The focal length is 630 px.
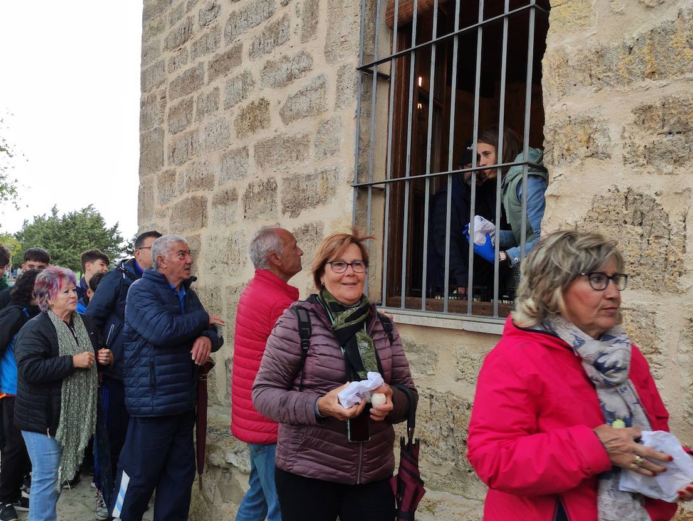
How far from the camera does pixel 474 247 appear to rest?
9.45 ft

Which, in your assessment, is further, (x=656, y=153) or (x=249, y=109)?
(x=249, y=109)

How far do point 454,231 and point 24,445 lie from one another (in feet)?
9.34

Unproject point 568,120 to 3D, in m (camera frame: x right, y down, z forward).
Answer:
(0.83, -0.52, 2.40)

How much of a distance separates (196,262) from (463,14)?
251cm

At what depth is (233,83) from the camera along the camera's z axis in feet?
14.0

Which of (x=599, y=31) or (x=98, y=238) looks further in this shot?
(x=98, y=238)

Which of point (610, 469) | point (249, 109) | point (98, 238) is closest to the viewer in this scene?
point (610, 469)

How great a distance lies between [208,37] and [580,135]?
311 centimetres

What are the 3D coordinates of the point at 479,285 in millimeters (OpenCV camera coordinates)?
(638, 121, 3090)

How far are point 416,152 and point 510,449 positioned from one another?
239 cm

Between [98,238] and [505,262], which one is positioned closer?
[505,262]

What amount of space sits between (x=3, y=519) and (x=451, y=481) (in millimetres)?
2812

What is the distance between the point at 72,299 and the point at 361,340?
2.03m

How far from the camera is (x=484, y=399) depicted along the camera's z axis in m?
1.59

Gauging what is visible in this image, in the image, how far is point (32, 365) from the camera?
3.27m

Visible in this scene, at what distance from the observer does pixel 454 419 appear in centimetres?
280

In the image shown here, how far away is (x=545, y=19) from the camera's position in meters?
4.25

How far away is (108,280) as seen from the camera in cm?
402

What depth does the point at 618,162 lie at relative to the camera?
7.43 feet

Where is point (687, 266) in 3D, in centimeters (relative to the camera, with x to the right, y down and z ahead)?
(109, 2, 209)

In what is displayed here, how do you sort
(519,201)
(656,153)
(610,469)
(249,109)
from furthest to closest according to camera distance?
1. (249,109)
2. (519,201)
3. (656,153)
4. (610,469)

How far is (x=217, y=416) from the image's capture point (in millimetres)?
4154
